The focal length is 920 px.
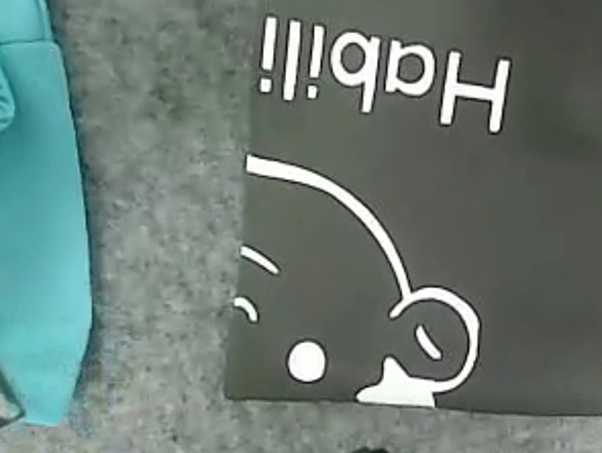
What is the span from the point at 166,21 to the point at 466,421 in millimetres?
140

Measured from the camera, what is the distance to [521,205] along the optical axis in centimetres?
24.8

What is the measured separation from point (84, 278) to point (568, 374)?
136mm

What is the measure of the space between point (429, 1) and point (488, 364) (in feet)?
0.321

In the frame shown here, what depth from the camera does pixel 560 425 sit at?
267 millimetres

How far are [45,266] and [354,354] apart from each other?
0.286ft

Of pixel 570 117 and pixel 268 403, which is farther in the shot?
pixel 268 403

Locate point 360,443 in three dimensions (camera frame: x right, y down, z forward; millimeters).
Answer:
(17, 64, 269)

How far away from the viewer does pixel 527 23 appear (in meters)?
0.245

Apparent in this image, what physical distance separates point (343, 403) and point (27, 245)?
96 mm

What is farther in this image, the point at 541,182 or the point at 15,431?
the point at 15,431

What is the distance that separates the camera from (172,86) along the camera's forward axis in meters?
0.265

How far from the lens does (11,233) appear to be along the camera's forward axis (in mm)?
265

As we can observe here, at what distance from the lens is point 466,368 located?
25.0cm

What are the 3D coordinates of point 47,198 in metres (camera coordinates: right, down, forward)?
(-0.067, -0.007, 0.264)

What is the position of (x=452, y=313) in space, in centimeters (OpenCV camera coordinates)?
(4.1, 2.4, 25.1)

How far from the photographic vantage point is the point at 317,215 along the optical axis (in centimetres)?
24.8

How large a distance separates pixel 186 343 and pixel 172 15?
0.294 ft

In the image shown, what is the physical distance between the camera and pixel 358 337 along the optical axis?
25.1 centimetres

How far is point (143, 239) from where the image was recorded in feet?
0.880
